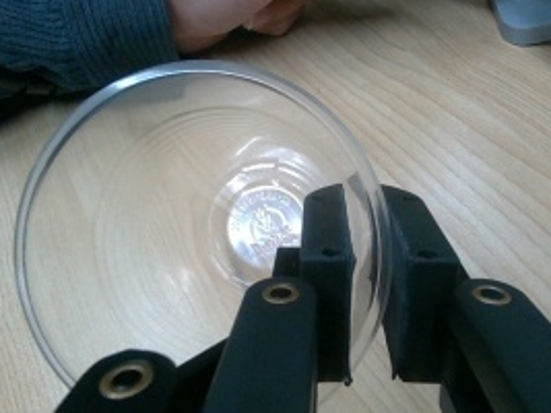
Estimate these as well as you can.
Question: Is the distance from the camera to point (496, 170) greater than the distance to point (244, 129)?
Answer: Yes.

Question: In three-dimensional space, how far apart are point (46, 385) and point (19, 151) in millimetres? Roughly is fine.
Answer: 133

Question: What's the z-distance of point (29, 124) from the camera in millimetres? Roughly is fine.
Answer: 264

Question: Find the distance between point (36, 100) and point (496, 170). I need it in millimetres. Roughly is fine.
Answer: 254

